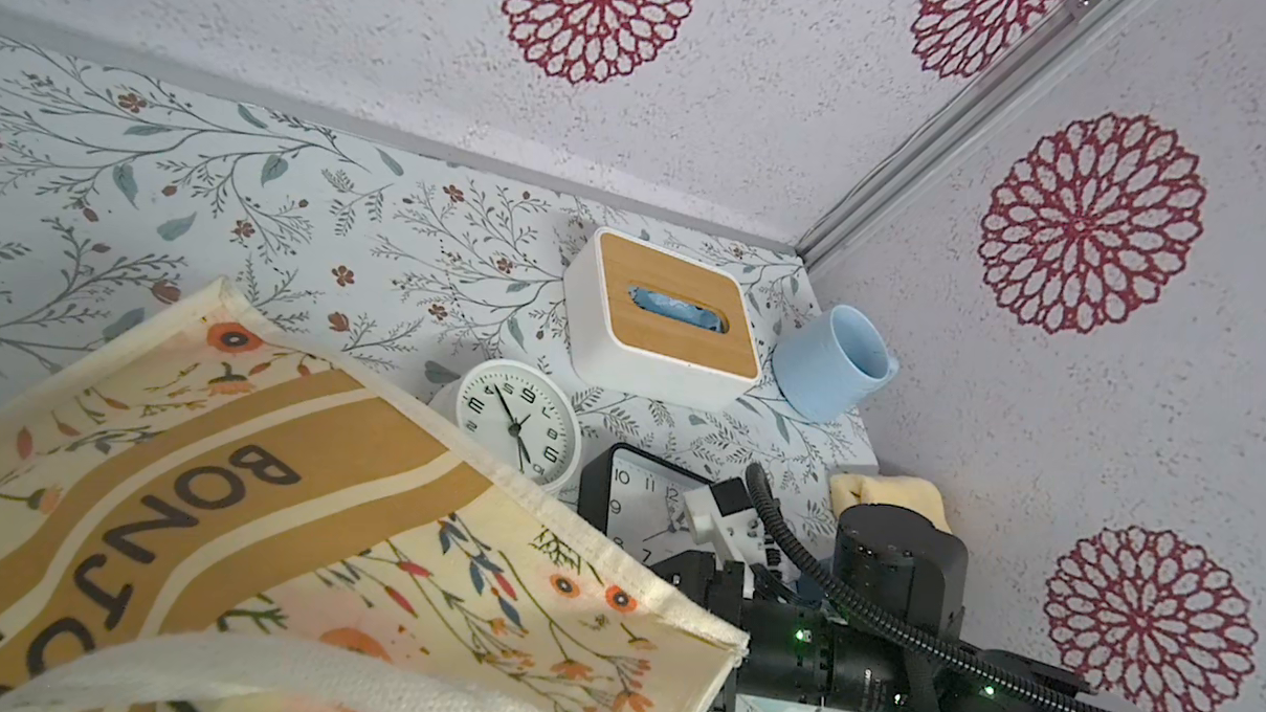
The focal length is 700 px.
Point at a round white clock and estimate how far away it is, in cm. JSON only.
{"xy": [512, 409], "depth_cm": 51.1}
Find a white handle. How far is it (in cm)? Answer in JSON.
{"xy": [184, 666], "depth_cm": 17.9}
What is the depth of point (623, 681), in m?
0.237
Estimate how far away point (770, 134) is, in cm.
77.1
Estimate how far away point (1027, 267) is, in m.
0.777
